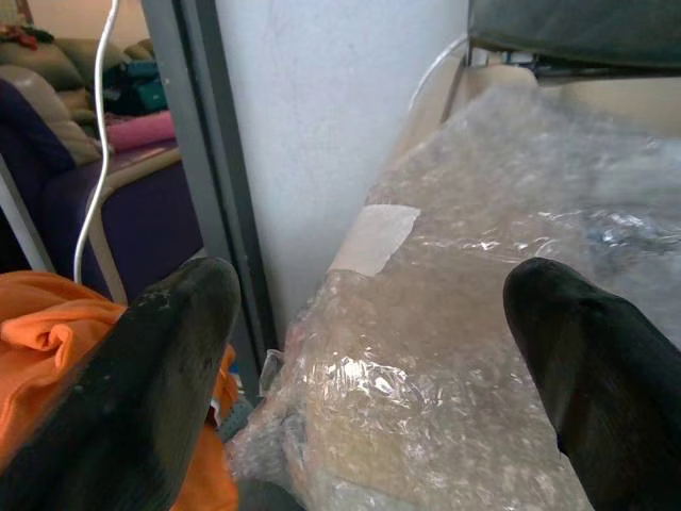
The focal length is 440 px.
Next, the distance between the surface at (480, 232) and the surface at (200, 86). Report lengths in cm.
57.0 cm
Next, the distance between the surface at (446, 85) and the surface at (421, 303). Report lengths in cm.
25.0 cm
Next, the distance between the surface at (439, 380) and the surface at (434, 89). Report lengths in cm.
26.4 cm
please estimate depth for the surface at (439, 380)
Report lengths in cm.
12.9 cm
